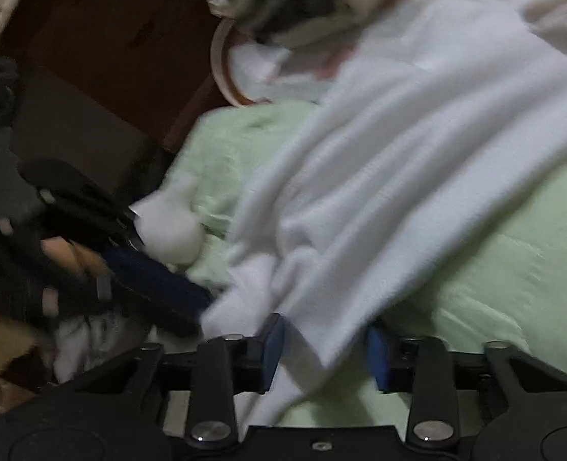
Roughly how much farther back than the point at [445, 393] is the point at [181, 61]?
About 66.2 centimetres.
